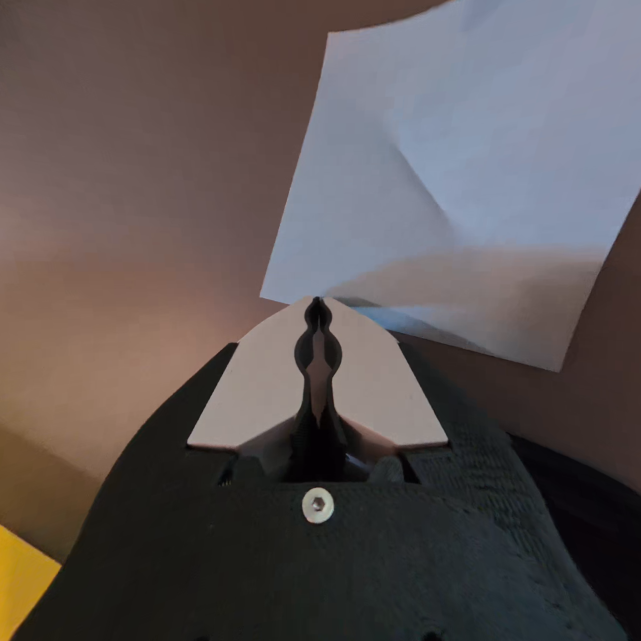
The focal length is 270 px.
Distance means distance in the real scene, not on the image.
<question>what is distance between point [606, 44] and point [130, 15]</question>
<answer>28.4 cm</answer>
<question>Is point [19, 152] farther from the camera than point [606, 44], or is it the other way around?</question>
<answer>point [19, 152]</answer>
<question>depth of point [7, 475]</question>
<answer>15.7 cm</answer>
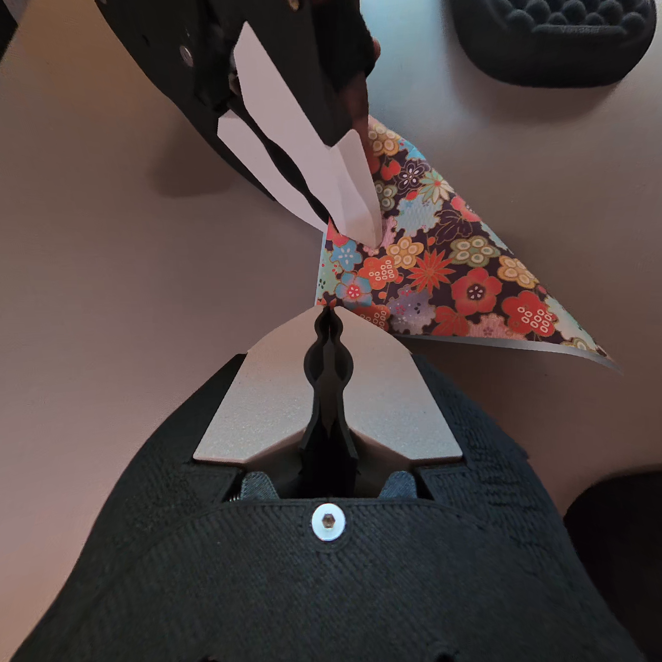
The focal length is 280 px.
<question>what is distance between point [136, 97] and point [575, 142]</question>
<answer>27.7 cm</answer>
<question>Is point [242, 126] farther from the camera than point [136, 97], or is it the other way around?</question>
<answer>point [136, 97]</answer>
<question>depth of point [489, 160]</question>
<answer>17.2 cm</answer>
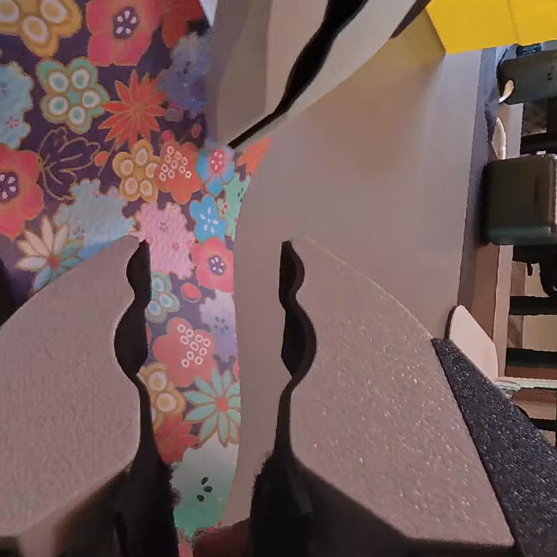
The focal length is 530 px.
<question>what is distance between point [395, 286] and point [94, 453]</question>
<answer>28.4 cm</answer>
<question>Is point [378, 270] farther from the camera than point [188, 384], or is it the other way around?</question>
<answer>point [378, 270]</answer>
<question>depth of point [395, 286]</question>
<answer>33.8 cm</answer>
